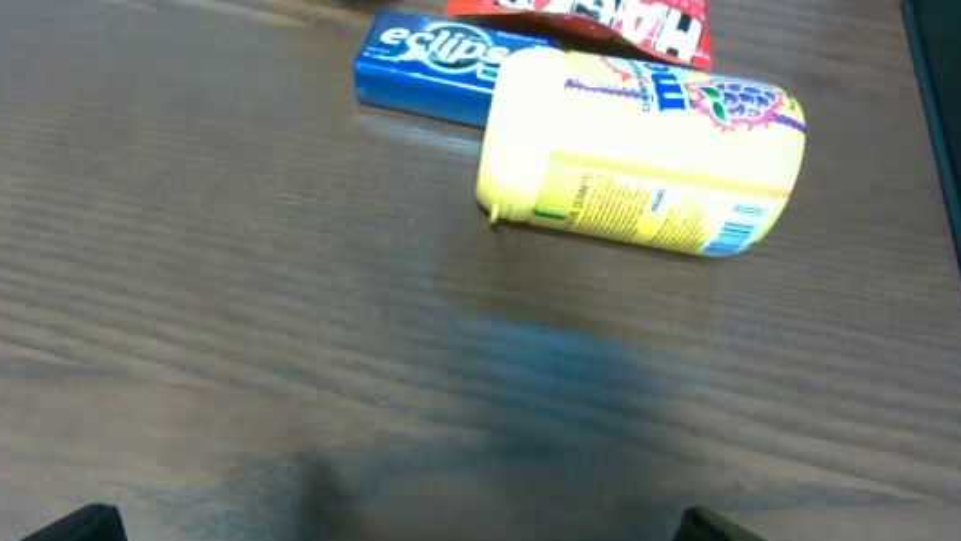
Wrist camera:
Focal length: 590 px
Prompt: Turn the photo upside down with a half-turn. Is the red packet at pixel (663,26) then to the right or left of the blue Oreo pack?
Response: Left

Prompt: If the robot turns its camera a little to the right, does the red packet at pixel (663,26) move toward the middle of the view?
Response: Yes

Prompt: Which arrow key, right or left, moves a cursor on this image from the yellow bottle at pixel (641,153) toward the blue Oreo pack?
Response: Left

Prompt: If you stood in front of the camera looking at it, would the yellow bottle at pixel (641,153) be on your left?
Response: Yes

